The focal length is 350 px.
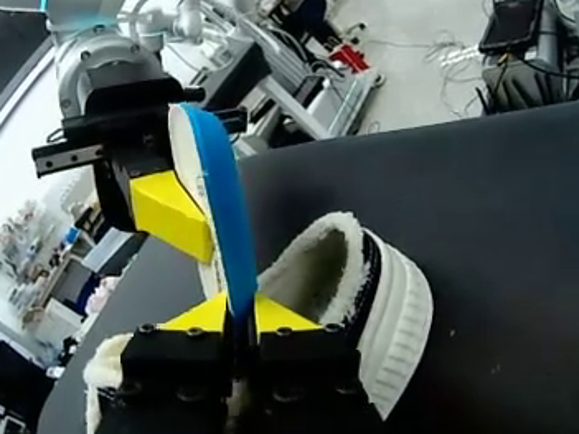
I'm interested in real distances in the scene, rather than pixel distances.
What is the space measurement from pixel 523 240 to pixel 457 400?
0.071 m

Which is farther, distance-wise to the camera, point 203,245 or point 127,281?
point 127,281

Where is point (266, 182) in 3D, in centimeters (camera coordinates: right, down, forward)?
(-2.4, -3.7, 36.7)

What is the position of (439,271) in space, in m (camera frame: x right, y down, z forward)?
(0.072, 0.028, 0.156)

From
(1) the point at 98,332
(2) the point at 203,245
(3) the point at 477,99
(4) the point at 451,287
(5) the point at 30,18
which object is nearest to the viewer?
(2) the point at 203,245

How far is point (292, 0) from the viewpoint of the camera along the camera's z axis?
2221mm

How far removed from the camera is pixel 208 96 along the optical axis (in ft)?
4.188

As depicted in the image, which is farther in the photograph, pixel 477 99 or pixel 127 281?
pixel 477 99

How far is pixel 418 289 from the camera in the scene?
0.409 ft

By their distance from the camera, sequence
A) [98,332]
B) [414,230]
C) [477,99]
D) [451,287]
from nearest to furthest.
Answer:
[451,287], [414,230], [98,332], [477,99]

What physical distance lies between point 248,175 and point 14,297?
15.816 feet

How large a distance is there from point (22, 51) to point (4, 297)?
3.305m

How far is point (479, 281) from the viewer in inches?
5.36

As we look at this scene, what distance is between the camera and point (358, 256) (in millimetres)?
127

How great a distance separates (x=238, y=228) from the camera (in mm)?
97

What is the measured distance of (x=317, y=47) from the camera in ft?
7.147

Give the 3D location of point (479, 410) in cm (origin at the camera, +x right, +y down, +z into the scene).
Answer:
(7.3, 7.5, 10.3)

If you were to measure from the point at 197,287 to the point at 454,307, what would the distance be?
0.876ft

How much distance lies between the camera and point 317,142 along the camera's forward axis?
331 mm

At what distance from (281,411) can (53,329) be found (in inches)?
157.55

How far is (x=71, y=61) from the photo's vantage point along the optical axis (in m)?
0.221

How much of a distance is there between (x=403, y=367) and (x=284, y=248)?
0.167 meters

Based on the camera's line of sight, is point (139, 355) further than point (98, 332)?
No
